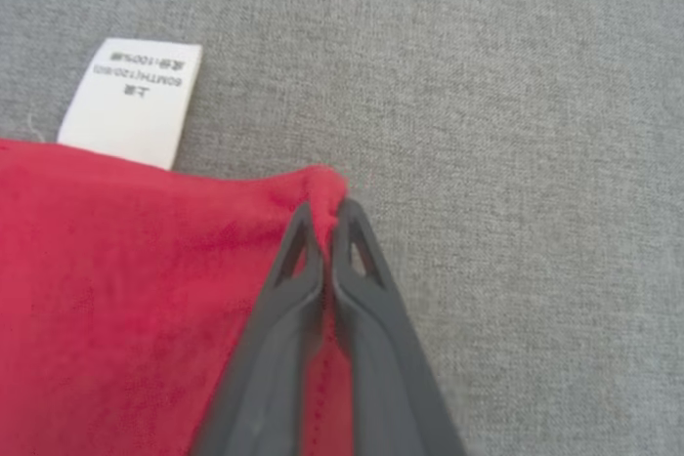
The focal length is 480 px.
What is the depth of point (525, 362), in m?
0.128
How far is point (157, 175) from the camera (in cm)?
11.9
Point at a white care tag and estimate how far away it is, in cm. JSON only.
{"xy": [129, 104], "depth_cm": 12.1}
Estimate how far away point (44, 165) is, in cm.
11.5
